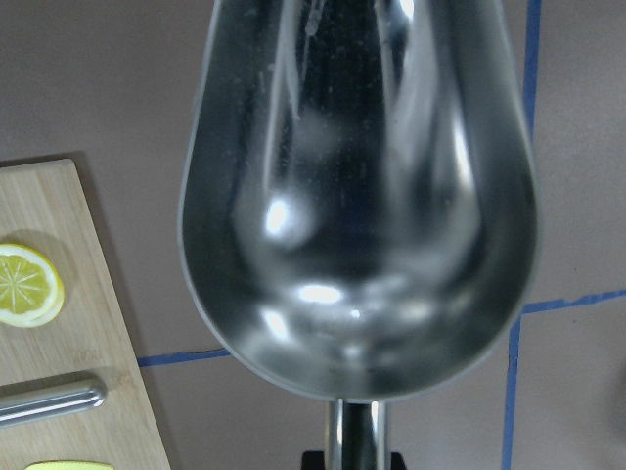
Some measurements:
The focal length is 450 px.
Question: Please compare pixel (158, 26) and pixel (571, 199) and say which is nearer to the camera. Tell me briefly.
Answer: pixel (158, 26)

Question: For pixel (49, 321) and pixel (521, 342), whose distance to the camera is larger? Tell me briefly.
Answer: Pixel (521, 342).

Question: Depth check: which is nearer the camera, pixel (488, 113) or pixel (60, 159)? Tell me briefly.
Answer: Pixel (488, 113) is closer to the camera.

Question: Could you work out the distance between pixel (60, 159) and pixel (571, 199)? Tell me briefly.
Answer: Roughly 398 millimeters in a straight line.

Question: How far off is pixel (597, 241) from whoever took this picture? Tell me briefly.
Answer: About 389 millimeters.

